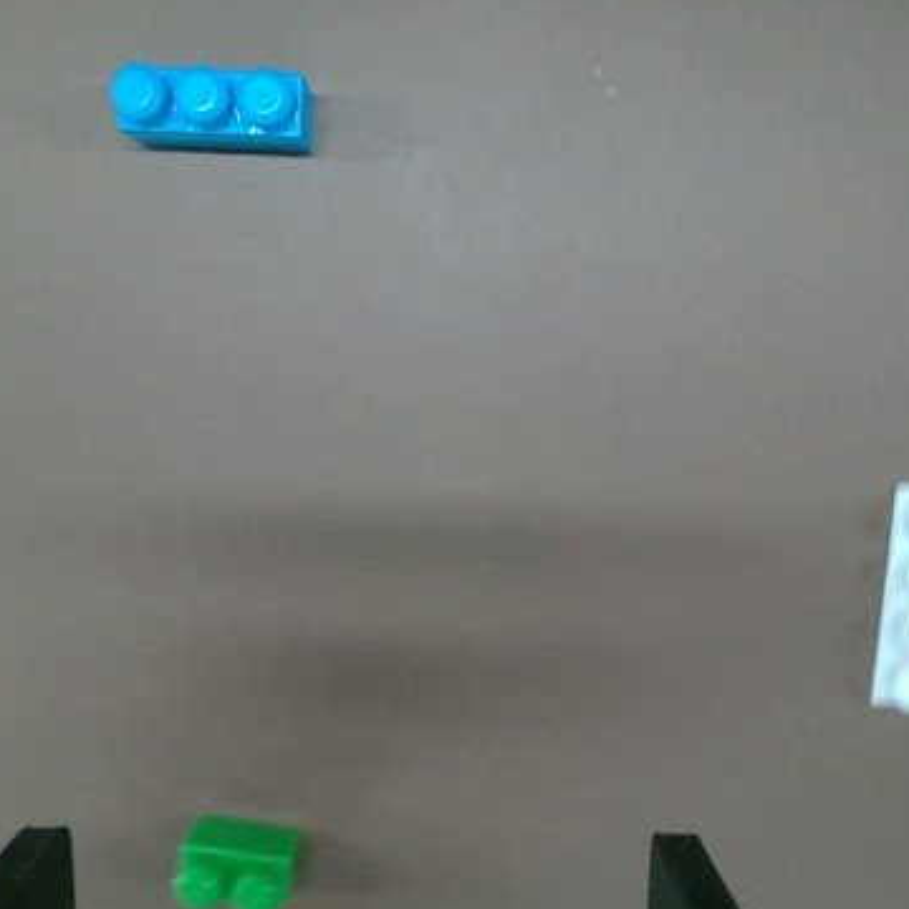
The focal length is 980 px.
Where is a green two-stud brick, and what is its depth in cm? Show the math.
Pixel: (231, 859)
Endpoints: (178, 858), (291, 876)
Size in pixels = √((291 - 178)² + (876 - 858)²) = 114 px
True size ≈ 6.4 cm
Distance from the camera = focal length × true size / size in pixels = 980 × 6.4 / 114 = 55.0 cm
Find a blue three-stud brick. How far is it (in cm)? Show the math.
Pixel: (170, 107)
Endpoints: (113, 104), (310, 112)
Size in pixels = √((310 - 113)² + (112 - 104)²) = 197 px
True size ≈ 9.6 cm
Distance from the camera = focal length × true size / size in pixels = 980 × 9.6 / 197 = 47.8 cm
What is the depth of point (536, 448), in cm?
54.9
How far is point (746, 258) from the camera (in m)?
0.531
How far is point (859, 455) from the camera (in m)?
0.547
